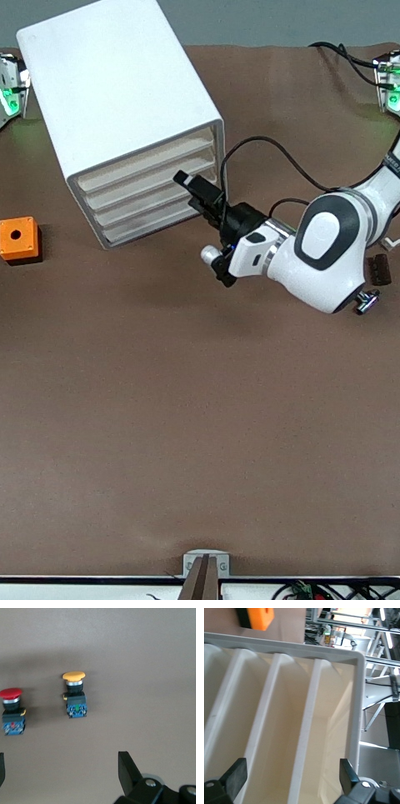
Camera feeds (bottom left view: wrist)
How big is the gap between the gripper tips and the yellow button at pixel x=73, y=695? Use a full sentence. The straight-line distance between the gripper tips and the yellow button at pixel x=73, y=695 is 18.3 centimetres.
